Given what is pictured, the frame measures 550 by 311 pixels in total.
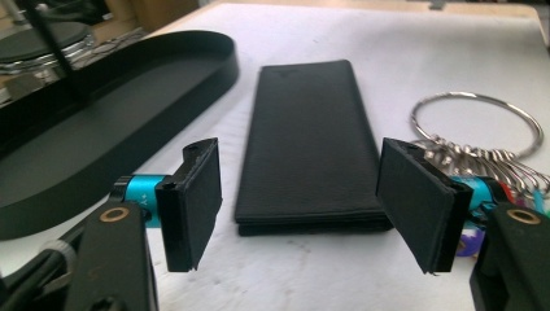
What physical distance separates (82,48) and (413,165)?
1.114 m

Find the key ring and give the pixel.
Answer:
[476, 119]

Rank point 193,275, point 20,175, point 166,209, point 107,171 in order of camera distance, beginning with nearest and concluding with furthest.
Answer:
point 166,209 → point 193,275 → point 107,171 → point 20,175

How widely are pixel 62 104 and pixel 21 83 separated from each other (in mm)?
1965

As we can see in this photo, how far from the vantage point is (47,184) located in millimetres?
219

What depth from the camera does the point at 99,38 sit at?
7.393ft

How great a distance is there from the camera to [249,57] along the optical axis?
1.156 ft

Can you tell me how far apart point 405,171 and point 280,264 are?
3.60 inches

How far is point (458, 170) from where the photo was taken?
18.2 cm

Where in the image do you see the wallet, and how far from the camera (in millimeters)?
(309, 139), 204 millimeters

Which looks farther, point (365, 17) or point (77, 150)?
point (365, 17)

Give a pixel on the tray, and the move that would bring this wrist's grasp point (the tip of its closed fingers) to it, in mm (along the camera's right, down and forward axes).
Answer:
[195,97], offset (-82, -58, 142)

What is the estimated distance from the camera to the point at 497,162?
18.2 cm

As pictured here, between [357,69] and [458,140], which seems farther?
[357,69]

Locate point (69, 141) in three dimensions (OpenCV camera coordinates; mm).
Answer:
(-189, -11, 257)

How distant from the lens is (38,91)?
27.7 cm

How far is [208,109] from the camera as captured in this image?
0.274 metres

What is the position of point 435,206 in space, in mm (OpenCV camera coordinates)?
(43, 14, 75)

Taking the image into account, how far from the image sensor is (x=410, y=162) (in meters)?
0.087
